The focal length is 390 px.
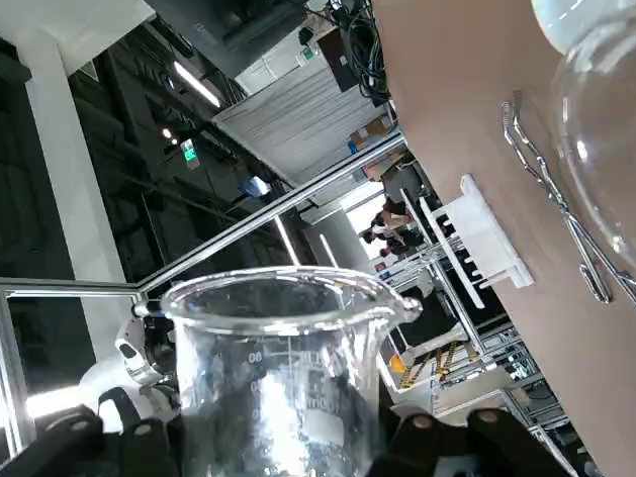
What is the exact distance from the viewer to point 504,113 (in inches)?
15.67

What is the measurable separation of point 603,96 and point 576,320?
40.0 cm

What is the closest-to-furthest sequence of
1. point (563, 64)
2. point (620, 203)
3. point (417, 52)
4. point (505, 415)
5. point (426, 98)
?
point (505, 415) < point (563, 64) < point (620, 203) < point (417, 52) < point (426, 98)

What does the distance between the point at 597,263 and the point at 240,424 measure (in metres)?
0.389

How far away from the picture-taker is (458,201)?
71.6 cm

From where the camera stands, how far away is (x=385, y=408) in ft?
0.432

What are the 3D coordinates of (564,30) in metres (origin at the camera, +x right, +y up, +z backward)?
(0.133, 0.113, -0.210)

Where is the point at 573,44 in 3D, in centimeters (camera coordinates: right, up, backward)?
(13.8, 10.4, -20.9)

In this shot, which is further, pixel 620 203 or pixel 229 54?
pixel 229 54

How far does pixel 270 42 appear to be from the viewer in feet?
3.840

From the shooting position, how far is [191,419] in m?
0.123

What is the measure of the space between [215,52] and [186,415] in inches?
44.51

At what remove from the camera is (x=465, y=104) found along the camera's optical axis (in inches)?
20.25

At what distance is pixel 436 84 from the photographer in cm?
59.4

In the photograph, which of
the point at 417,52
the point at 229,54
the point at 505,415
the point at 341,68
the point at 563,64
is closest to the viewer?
the point at 505,415

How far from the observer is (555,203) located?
1.301 feet

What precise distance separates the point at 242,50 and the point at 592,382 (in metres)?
1.123

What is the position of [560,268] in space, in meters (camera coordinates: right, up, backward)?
(0.305, -0.037, -0.487)

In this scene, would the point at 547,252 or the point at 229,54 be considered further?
the point at 229,54

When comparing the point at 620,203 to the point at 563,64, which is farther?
the point at 620,203

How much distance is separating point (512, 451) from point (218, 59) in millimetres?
1202

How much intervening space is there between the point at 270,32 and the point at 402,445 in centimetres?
118.5

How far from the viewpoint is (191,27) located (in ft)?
3.177
